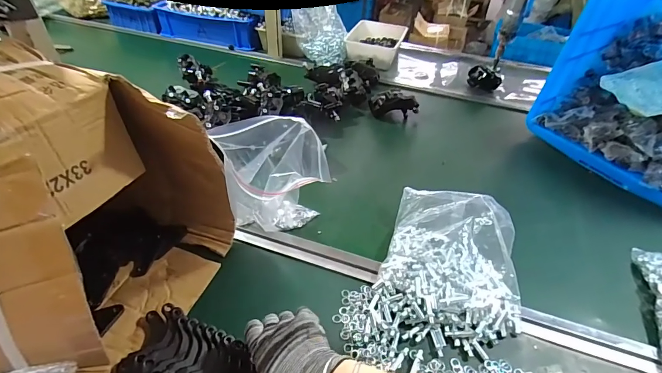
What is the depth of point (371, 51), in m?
1.10
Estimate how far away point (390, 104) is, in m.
0.88
